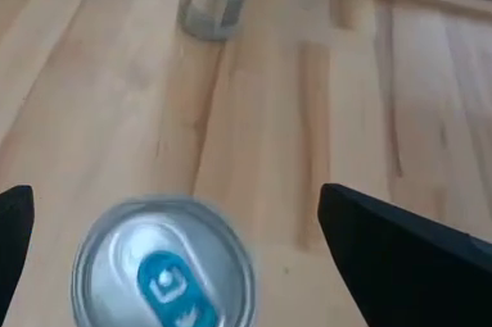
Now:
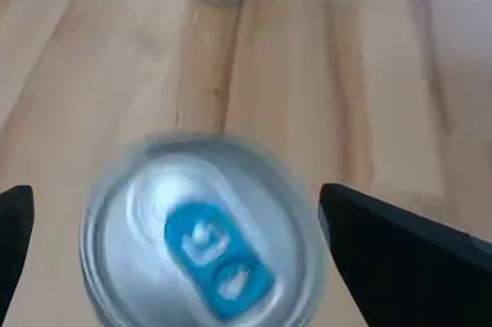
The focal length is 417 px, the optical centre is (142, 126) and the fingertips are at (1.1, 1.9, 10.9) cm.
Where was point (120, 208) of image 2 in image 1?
[104, 252]
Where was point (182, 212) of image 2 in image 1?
[152, 260]
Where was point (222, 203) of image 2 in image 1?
[185, 255]
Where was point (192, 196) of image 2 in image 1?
[161, 248]
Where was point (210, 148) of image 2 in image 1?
[178, 208]
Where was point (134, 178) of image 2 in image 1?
[116, 230]
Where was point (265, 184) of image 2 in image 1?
[221, 240]
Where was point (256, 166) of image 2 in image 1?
[213, 225]
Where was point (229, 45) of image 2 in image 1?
[210, 80]
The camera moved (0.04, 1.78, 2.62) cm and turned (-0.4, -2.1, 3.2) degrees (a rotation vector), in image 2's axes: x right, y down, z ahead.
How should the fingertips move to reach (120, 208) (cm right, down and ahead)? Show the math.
Match in image 1: (104, 252)
Lens distortion: small
With the camera's turn undone = (104, 252) rotated by (0.4, 2.1, -3.2) degrees = (126, 250)
Parallax in y = 250 - 208 = 42 px
Pixels from centre = 250 - 126 = 124 px
Depth = (focal length · move down - pixels from centre · move ahead) / parallax = (417 · 1.78 - 124 · 2.62) / 42 = (742.26 - 324.88) / 42 = 417.38 / 42 = 9.9 cm
Right of the camera = (x - centre x) · depth / focal length = (120 - 142) · 9.9 / 417 = -0.5 cm
Down from the camera = (y - centre y) · depth / focal length = (208 - 126) · 9.9 / 417 = 1.9 cm
From the fingertips = (right, down, depth) - fingertips = (-0.5, 1.9, 9.9) - (1.1, 1.9, 10.9) = (-1.6, 0.0, -1.0) cm
Between the fingers? yes
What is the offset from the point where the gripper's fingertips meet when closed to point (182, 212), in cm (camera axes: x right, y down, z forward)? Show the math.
Match in image 1: (152, 260)
Lens distortion: small
With the camera's turn undone = (152, 260) rotated by (0.4, 2.1, -3.2) degrees = (175, 256)
Parallax in y = 256 - 212 = 44 px
Pixels from centre = 256 - 126 = 130 px
Depth = (focal length · move down - pixels from centre · move ahead) / parallax = (417 · 1.78 - 130 · 2.62) / 44 = (742.26 - 340.6) / 44 = 401.66 / 44 = 9.1 cm
Right of the camera = (x - centre x) · depth / focal length = (182 - 142) · 9.1 / 417 = 0.9 cm
Down from the camera = (y - centre y) · depth / focal length = (212 - 126) · 9.1 / 417 = 1.9 cm
From the fingertips = (right, down, depth) - fingertips = (0.9, 1.9, 9.1) - (1.1, 1.9, 10.9) = (-0.2, 0.0, -1.8) cm
Between the fingers? yes
